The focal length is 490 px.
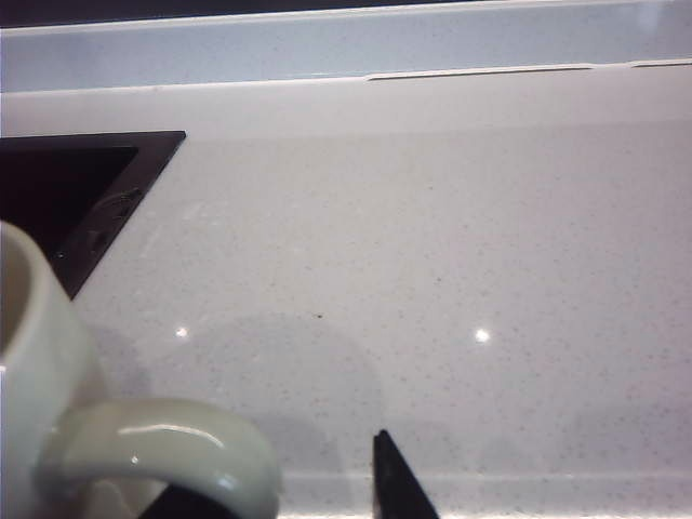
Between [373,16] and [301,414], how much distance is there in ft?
1.137

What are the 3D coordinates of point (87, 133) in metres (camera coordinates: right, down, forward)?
(-0.202, -0.095, 0.377)

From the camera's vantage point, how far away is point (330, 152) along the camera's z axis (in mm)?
333

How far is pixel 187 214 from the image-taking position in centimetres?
28.0

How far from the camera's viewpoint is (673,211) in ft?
0.850

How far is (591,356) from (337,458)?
4.03 inches

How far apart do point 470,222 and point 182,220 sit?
0.521 ft

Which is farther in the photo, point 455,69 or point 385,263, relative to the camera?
point 455,69

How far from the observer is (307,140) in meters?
0.351

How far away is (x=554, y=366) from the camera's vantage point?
18.3 cm

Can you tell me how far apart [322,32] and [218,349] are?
1.031 ft

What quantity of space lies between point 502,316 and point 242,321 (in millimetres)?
109

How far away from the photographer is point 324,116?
0.384 m

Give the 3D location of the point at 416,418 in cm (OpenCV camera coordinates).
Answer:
(2.2, 5.5, 16.8)

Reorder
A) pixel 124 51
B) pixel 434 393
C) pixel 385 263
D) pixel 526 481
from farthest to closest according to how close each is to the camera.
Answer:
pixel 124 51, pixel 385 263, pixel 434 393, pixel 526 481

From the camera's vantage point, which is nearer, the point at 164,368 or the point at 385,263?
the point at 164,368

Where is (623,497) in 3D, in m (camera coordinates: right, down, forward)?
(0.079, 0.070, 0.144)

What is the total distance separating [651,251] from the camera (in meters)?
0.234

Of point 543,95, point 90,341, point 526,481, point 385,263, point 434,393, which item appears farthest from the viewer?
point 543,95

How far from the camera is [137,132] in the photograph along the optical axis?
0.370 m

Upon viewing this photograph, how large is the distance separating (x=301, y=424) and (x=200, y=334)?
6.3 cm

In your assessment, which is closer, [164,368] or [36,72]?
[164,368]

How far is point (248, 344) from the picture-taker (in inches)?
7.83
